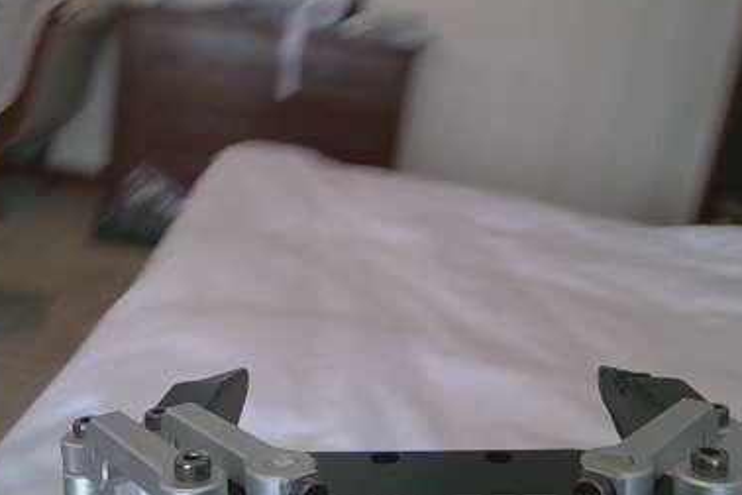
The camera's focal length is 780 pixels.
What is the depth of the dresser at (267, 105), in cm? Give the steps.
Actual size: about 111.5 cm
Edges: (118, 101), (401, 109)
Apparent size = sqrt((401 - 118)^2 + (109 - 101)^2) = 283 px
Distance = focal length * actual size / apparent size = 780 * 111.5 / 283 = 307.3 cm
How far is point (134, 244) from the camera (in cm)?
289.3
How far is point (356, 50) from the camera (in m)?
3.060
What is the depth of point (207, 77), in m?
3.031
